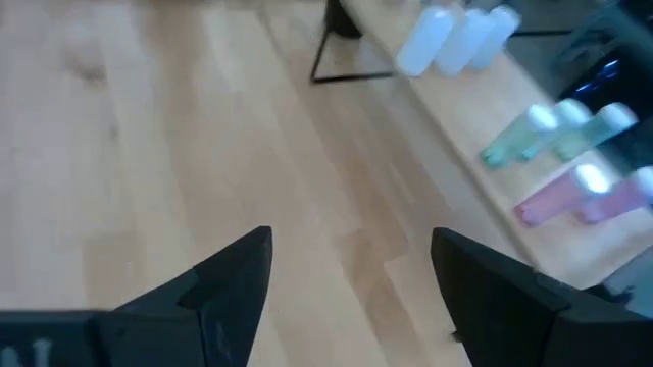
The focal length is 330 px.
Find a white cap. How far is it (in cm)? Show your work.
Pixel: (617, 115)
Edges: (607, 106), (628, 127)
Size in pixels = √((628 − 607)² + (127 − 106)²) = 30 px
Actual size ≈ 2.7 cm
Distance = focal length × actual size / size in pixels = 330 × 2.7 / 30 = 29.7 cm
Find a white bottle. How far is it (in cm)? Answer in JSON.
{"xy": [436, 20], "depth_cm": 30.1}
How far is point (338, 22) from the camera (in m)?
0.587
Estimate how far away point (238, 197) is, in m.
0.379
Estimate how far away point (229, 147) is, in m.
0.412
